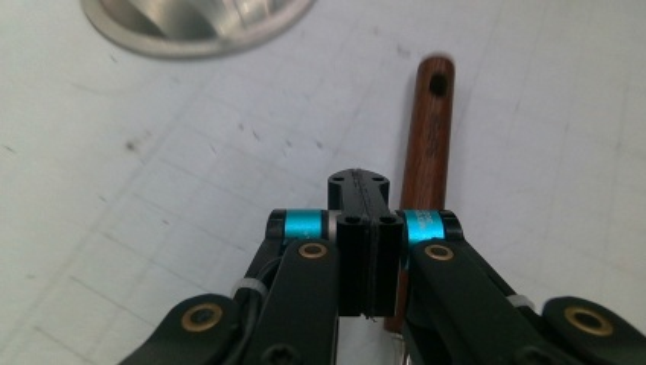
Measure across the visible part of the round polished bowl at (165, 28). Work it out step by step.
True size ≈ 10.4 cm
Opposite edges: (96, 28), (285, 28)
Size in pixels = 285 − 96 = 189 px
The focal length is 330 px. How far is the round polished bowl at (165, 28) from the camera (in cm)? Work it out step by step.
Distance from the camera = focal length × true size / size in pixels = 330 × 10.4 / 189 = 18.2 cm
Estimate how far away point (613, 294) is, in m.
0.128
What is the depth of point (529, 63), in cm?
17.6
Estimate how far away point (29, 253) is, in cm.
13.4
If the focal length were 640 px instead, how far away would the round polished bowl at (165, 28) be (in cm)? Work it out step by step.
Distance from the camera = focal length × true size / size in pixels = 640 × 10.4 / 189 = 35.2 cm
